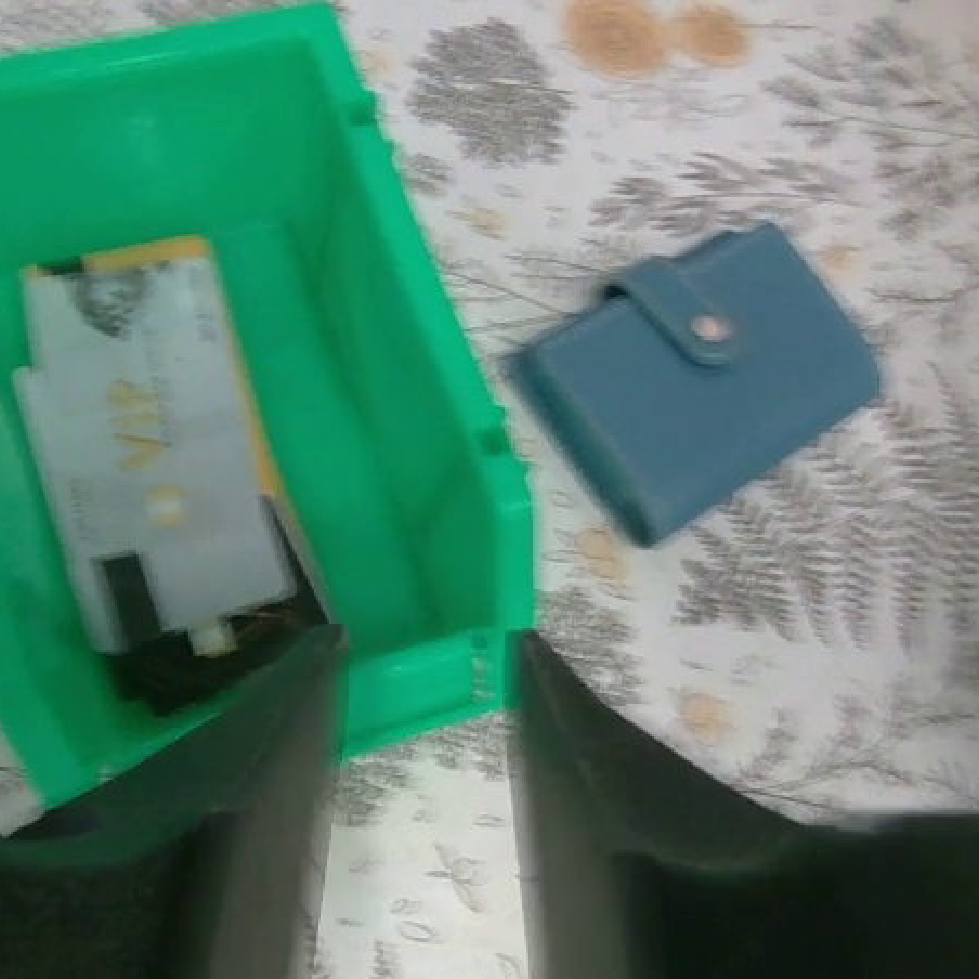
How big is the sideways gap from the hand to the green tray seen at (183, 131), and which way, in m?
Maybe 0.068 m left.
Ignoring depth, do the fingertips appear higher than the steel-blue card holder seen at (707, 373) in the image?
No.
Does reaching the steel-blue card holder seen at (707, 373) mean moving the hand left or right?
Right, judging by the image.
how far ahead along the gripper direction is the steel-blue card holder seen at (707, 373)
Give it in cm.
14.4 cm or so.
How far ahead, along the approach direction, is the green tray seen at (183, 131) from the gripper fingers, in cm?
That'd be 16.2 cm.
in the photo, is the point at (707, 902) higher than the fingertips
No.
